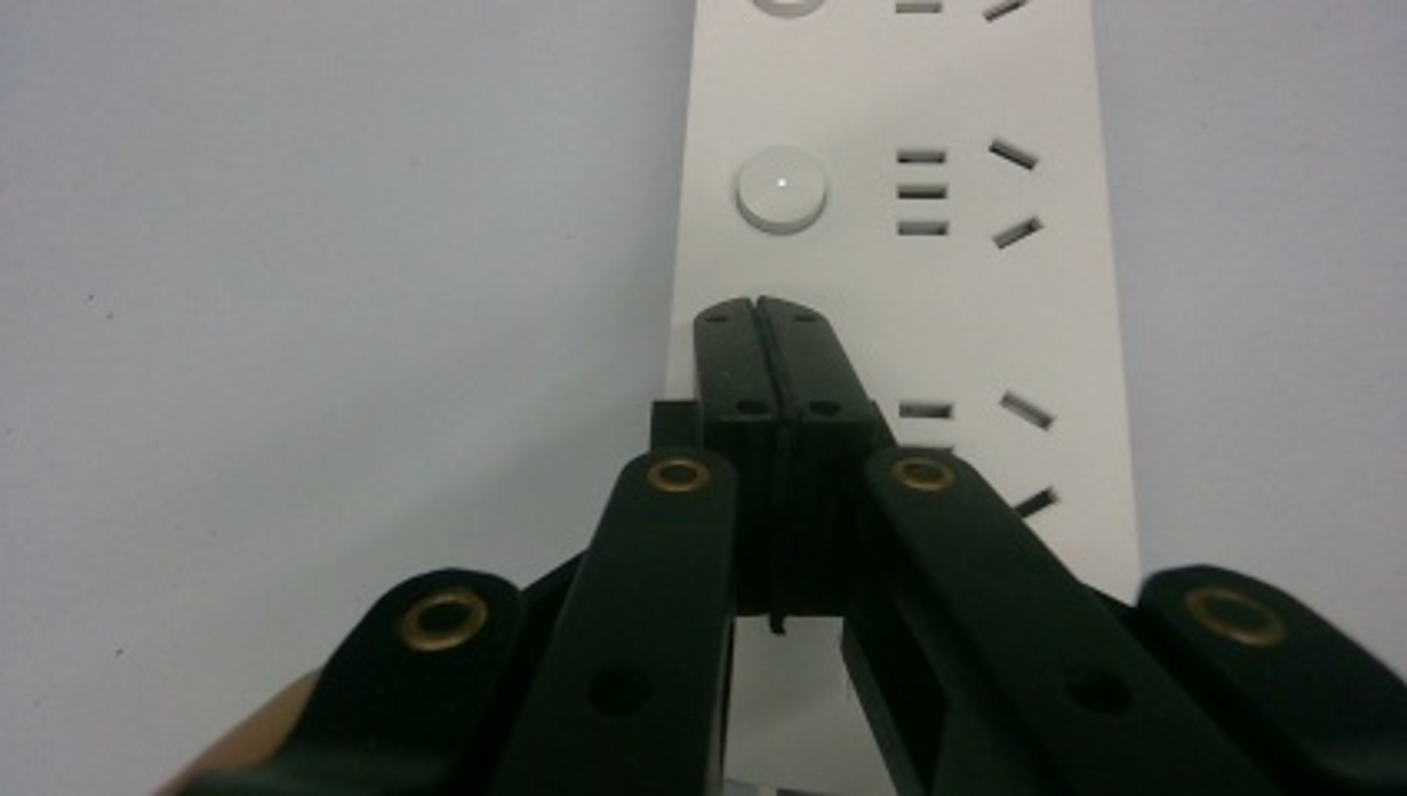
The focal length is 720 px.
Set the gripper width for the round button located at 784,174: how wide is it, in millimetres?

about 14 millimetres

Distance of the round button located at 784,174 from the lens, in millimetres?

about 119 millimetres

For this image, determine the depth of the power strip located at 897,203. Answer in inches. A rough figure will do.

about 5 inches

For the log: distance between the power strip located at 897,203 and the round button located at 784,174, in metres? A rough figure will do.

about 0.02 metres

